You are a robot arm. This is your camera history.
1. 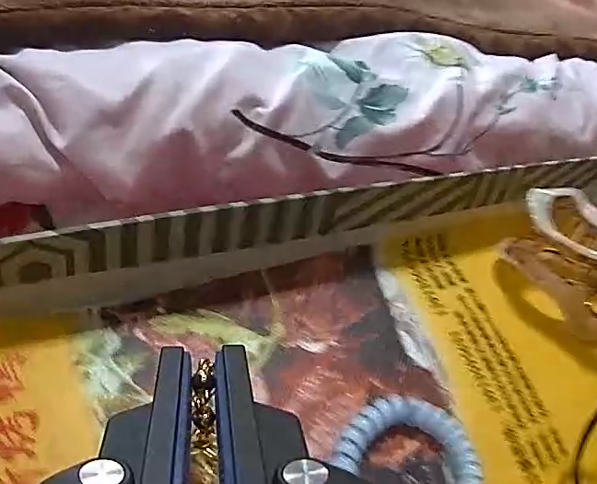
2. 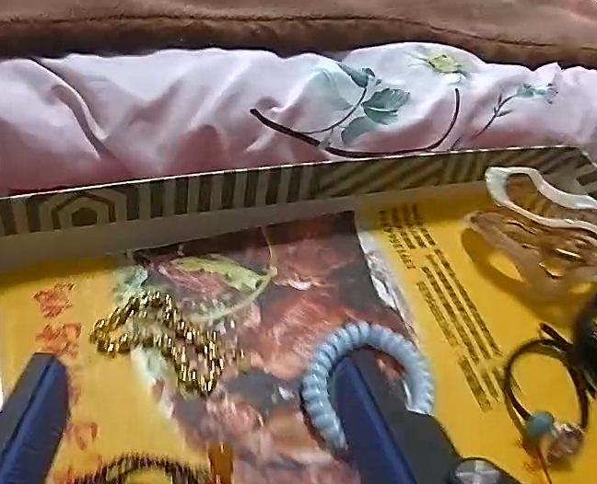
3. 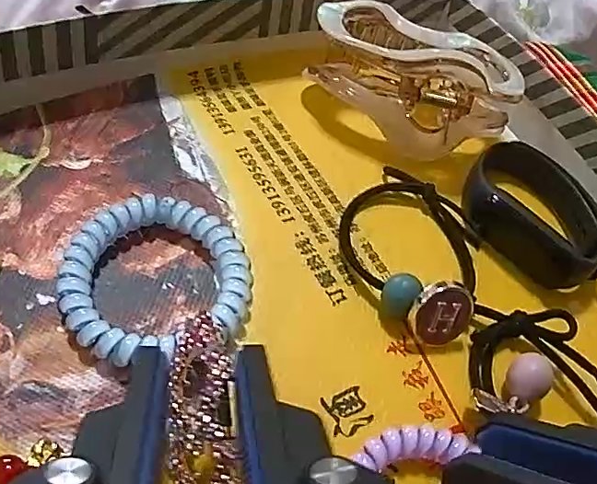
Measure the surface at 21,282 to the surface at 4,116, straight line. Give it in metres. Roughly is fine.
0.07 m

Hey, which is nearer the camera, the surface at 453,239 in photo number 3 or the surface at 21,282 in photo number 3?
The surface at 21,282 in photo number 3

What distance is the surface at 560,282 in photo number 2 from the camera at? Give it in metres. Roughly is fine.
0.26 m

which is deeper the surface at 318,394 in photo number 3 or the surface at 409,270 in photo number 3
The surface at 409,270 in photo number 3

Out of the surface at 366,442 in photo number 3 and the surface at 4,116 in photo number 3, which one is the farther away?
The surface at 4,116 in photo number 3

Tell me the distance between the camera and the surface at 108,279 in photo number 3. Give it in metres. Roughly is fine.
0.15 m

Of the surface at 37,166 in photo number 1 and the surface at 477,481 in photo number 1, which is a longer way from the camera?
The surface at 37,166 in photo number 1

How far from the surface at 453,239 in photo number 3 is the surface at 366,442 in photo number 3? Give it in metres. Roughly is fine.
0.08 m

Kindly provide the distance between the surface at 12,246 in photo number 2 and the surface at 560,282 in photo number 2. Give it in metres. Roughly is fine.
0.25 m

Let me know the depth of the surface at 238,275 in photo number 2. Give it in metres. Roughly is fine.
0.24 m

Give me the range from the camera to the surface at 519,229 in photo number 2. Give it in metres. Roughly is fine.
0.26 m

